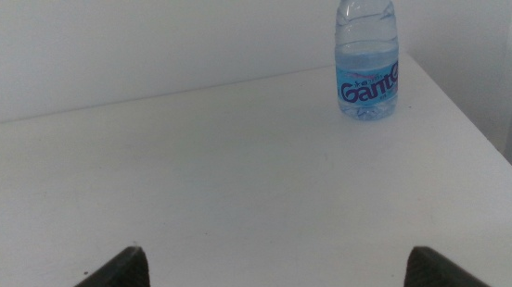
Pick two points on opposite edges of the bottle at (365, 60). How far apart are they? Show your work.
True span: about 6.3 cm
Edges: (335, 60), (397, 60)
Span in the image = 397 - 335 = 62 px
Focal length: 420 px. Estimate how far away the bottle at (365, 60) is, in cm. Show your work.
Distance from the camera = focal length * true span / span in the image = 420 * 6.3 / 62 = 42.7 cm
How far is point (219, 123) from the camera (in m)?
0.521
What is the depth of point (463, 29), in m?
0.592
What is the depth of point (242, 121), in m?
0.516
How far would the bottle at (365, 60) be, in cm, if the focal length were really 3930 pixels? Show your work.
Distance from the camera = focal length * true span / span in the image = 3930 * 6.3 / 62 = 399.3 cm
